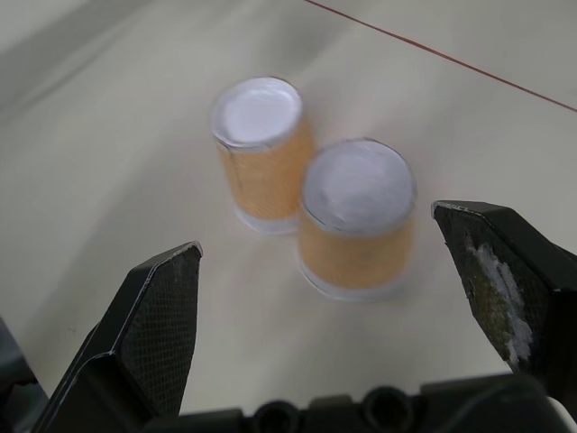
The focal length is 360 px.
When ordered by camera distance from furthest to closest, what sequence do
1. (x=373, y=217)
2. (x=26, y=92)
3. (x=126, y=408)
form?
(x=26, y=92) → (x=373, y=217) → (x=126, y=408)

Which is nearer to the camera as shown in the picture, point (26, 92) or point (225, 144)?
point (225, 144)

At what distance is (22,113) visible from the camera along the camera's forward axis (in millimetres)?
324

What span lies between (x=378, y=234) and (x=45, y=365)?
218 millimetres

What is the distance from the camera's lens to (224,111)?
0.650 feet

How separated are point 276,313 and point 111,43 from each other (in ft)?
1.094

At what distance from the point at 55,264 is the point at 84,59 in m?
0.226

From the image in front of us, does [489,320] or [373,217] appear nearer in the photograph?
[489,320]

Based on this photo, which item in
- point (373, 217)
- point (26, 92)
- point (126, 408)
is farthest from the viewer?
point (26, 92)

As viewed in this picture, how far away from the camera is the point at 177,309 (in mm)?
82

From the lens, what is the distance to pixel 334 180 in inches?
6.78

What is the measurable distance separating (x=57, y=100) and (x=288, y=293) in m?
0.286

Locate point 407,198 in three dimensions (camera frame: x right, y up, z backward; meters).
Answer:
(0.057, 0.009, -0.166)

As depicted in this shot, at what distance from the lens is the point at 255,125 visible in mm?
192

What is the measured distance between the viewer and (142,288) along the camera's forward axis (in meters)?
0.070

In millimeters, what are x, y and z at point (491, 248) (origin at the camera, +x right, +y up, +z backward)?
(43, -7, -73)

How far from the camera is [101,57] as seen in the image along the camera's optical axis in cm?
36.0

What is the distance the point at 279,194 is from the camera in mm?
215

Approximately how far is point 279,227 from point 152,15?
1.016 ft

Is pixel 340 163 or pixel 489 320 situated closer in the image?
pixel 489 320

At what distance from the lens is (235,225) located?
0.257 m

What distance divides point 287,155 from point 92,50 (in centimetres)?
29.8

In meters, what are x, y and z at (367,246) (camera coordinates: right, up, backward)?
(0.039, -0.014, -0.169)
